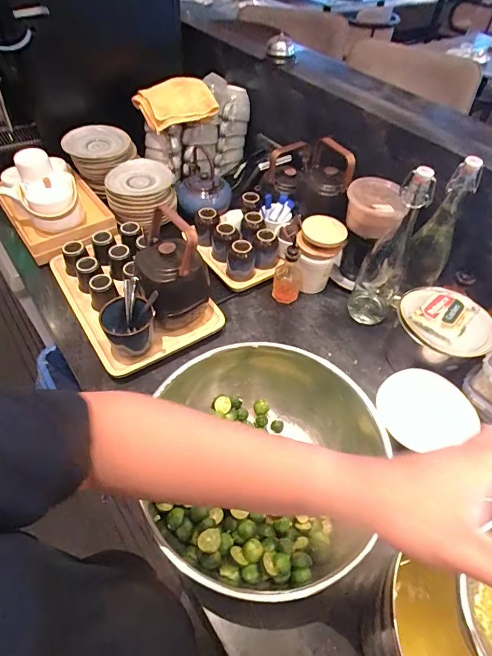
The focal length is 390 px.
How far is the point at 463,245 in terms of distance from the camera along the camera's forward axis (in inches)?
27.59

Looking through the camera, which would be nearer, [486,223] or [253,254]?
[486,223]

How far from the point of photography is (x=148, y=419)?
33.8 centimetres

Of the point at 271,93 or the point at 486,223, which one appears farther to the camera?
the point at 271,93

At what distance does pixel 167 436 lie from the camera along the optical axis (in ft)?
1.071

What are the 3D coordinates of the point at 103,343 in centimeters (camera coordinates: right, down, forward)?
(-25.1, 2.8, 68.5)

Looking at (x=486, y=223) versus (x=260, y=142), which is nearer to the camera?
(x=486, y=223)

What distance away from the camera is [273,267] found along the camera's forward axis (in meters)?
0.856

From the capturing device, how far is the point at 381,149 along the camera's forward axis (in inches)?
29.90

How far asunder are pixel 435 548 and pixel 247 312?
0.609 metres

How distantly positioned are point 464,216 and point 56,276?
0.783m

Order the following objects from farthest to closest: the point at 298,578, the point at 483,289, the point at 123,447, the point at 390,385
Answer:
the point at 483,289, the point at 390,385, the point at 298,578, the point at 123,447

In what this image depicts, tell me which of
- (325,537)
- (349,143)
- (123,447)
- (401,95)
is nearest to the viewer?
(123,447)

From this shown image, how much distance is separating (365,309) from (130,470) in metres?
0.612

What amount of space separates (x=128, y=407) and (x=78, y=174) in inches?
33.22

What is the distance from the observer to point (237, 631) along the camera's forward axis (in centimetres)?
46.6

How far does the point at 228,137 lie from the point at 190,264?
1.671 feet

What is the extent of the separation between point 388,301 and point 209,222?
414 mm

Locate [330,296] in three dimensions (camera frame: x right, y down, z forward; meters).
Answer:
(0.183, -0.068, 0.841)

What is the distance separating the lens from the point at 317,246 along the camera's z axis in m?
0.742

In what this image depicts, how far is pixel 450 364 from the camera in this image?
25.58 inches

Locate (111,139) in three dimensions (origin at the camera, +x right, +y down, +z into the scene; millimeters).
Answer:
(-328, -460, 946)

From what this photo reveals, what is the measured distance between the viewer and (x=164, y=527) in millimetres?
469
